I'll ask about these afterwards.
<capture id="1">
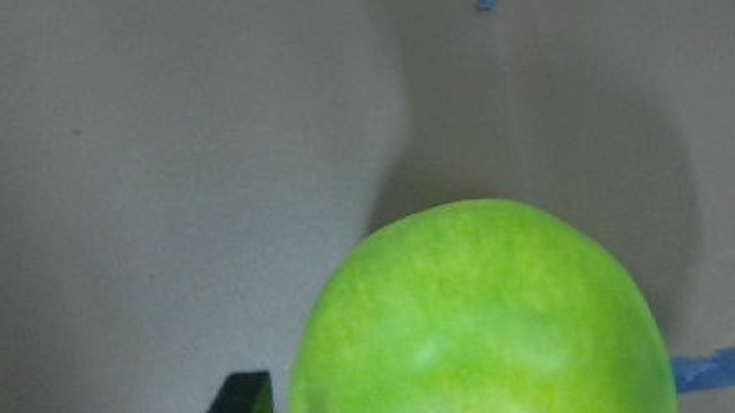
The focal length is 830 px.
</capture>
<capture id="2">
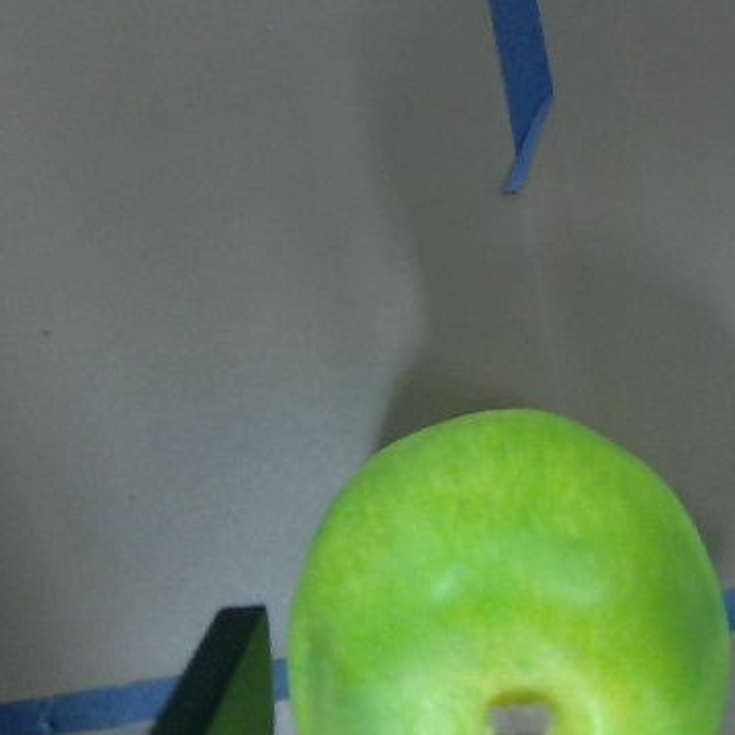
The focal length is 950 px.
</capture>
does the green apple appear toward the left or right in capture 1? right
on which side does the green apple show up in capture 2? right
